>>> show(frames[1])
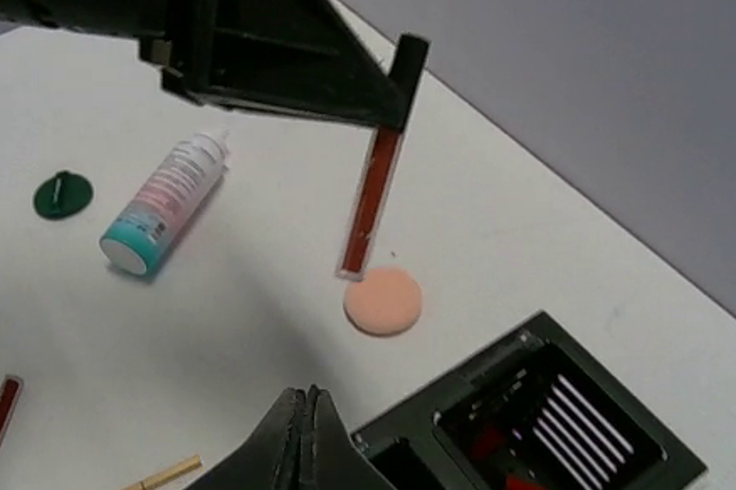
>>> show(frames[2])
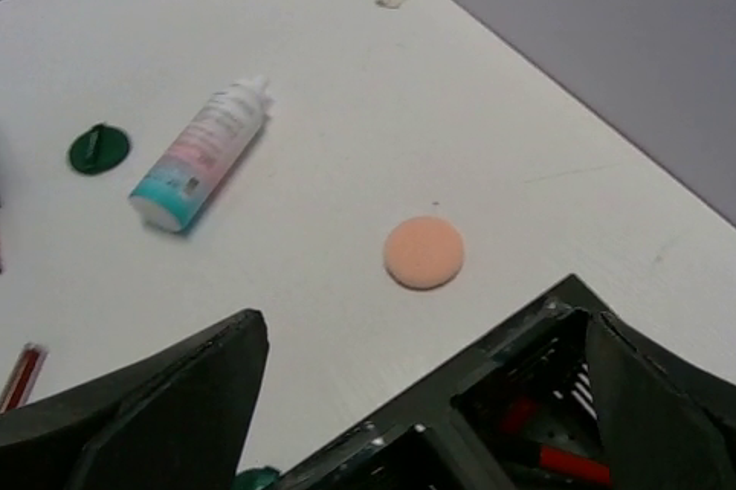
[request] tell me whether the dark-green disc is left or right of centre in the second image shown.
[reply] left
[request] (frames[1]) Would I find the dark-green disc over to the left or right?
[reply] left
